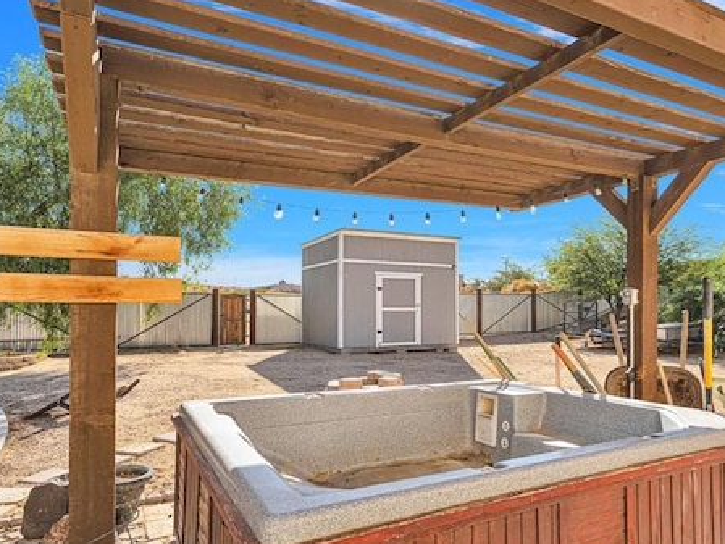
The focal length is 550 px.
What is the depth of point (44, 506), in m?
2.715
